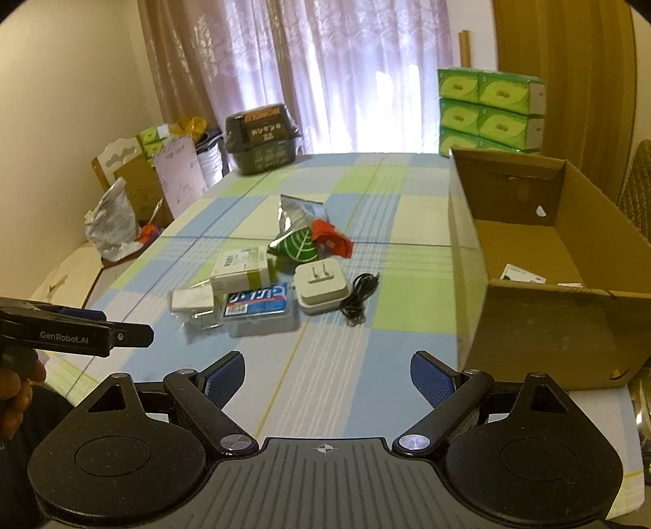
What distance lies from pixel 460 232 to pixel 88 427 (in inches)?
13.68

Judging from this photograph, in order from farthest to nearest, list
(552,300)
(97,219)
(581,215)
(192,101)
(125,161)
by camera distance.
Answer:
(192,101) → (125,161) → (97,219) → (581,215) → (552,300)

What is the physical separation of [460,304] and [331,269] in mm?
157

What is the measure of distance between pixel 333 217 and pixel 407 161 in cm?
33.0

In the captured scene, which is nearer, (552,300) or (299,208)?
(552,300)

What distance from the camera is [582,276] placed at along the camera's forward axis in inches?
12.77

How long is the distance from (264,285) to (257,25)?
64.62 inches

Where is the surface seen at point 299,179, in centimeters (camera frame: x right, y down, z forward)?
(-5.6, -24.8, 71.2)

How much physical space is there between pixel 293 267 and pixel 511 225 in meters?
0.375

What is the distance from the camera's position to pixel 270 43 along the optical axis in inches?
49.27

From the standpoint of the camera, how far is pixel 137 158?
1.215 m

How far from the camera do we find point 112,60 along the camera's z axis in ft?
4.105

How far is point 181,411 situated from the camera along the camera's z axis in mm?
70

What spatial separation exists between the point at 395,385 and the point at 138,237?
1276mm

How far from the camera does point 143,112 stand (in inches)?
64.47

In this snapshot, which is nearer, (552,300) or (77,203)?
(552,300)

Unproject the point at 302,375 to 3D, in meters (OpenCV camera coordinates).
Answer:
(-0.021, 0.094, 0.299)

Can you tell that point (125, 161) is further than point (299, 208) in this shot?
Yes

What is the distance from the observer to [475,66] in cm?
76.8

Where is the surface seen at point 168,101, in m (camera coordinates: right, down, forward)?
(-1.047, -1.228, 1.617)

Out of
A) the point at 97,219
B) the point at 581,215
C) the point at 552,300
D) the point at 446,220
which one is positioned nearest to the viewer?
the point at 552,300

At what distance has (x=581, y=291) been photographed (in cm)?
15.3

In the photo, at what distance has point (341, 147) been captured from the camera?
65.22 inches
